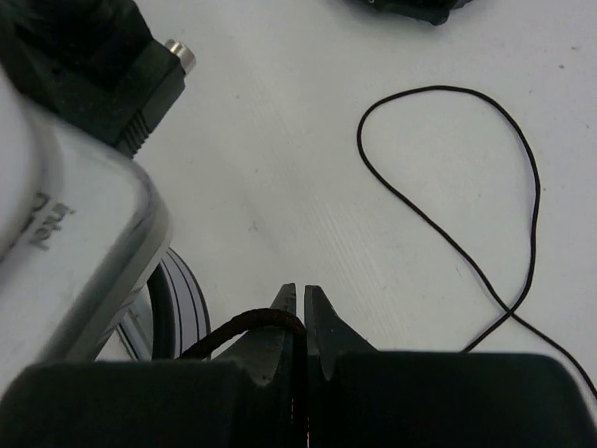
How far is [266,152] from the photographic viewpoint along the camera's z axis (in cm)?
38.5

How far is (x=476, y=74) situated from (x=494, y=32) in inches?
2.09

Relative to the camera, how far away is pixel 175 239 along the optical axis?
0.369 meters

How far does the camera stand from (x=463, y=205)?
1.299 feet

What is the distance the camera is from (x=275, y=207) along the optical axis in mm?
380

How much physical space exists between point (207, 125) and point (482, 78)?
0.289 metres

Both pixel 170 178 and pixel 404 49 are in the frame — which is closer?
pixel 170 178

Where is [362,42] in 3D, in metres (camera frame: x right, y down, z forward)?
(0.066, -0.186, 0.403)

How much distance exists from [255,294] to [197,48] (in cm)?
24.7

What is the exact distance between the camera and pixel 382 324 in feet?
1.241

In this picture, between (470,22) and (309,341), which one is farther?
(470,22)

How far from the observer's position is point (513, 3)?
422mm

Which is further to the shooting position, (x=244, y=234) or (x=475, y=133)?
(x=475, y=133)

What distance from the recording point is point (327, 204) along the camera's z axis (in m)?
0.385

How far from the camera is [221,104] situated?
386 millimetres

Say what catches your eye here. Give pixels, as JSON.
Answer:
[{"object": "thin black cable", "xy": [458, 247]}]

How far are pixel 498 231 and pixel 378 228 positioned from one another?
0.412 ft

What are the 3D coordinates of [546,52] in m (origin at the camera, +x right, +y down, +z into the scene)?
(0.268, -0.185, 0.420)
